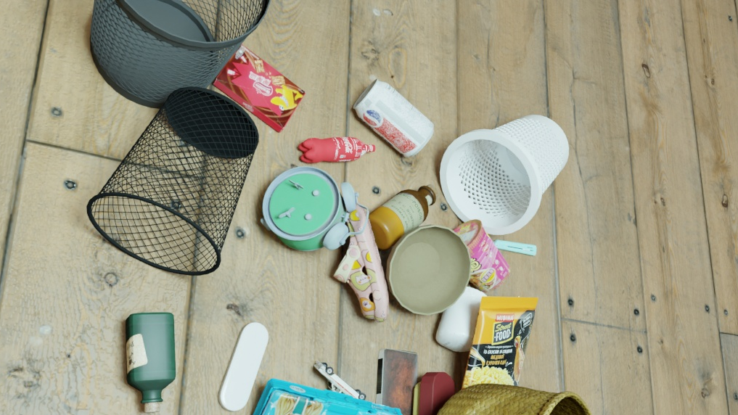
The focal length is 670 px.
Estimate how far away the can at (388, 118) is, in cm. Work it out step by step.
Edges: (363, 91), (426, 145)
Real size ≈ 14.6 cm
Apparent size = √((426 − 363)² + (145 − 91)²) = 83 px
Depth = focal length × real size / apparent size = 670 × 14.6 / 83 = 117.9 cm
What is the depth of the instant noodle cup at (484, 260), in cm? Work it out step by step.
Edges: (459, 224), (497, 286)
Real size ≈ 13.2 cm
Apparent size = √((497 − 459)² + (286 − 224)²) = 73 px
Depth = focal length × real size / apparent size = 670 × 13.2 / 73 = 121.2 cm
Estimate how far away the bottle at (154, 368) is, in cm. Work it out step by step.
Edges: (150, 312), (150, 412)
Real size ≈ 13.6 cm
Apparent size = 412 − 312 = 100 px
Depth = focal length × real size / apparent size = 670 × 13.6 / 100 = 91.1 cm
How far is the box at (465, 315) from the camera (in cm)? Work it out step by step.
Edges: (472, 287), (448, 349)
Real size ≈ 11.8 cm
Apparent size = √((472 − 448)² + (349 − 287)²) = 66 px
Depth = focal length × real size / apparent size = 670 × 11.8 / 66 = 119.8 cm
